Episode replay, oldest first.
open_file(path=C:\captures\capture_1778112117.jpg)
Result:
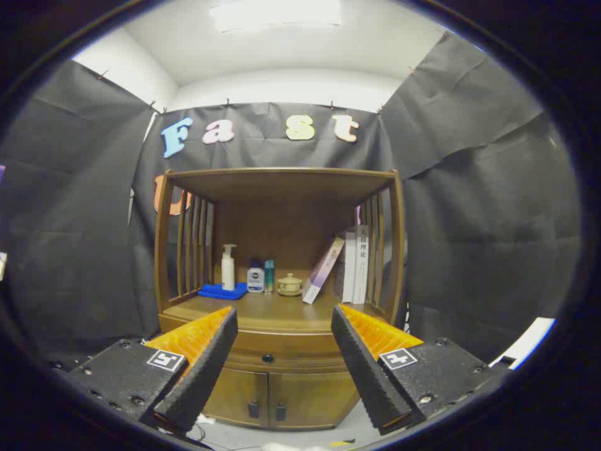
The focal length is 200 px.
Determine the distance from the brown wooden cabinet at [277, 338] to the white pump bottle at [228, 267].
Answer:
~13.0 in
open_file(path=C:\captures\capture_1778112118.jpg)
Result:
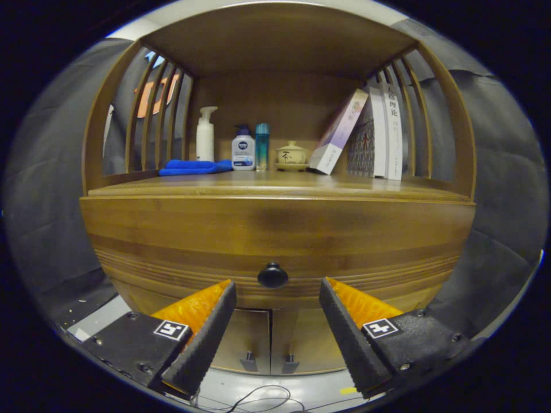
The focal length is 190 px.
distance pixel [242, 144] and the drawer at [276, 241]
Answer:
~13.2 in
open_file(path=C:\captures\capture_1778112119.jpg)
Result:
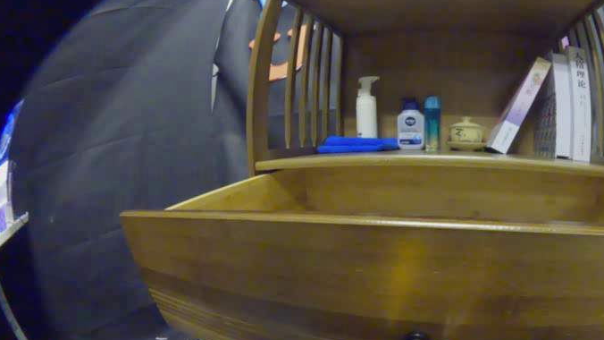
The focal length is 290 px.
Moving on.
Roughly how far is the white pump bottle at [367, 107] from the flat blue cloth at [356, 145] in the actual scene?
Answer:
~4.3 in
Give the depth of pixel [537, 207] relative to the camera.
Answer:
~11.2 in
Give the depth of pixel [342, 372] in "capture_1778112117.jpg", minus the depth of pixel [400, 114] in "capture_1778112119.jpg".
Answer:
-11.1 in
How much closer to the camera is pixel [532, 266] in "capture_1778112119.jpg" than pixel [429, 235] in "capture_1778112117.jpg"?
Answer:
26.8 in
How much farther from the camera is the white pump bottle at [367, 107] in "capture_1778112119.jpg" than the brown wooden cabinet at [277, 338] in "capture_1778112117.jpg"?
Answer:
10.1 in
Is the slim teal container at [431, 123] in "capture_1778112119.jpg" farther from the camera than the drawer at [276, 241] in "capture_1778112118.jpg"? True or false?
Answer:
true
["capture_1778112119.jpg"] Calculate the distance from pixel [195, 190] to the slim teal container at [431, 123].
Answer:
~35.5 in
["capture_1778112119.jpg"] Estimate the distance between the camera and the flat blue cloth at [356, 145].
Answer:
~21.0 in
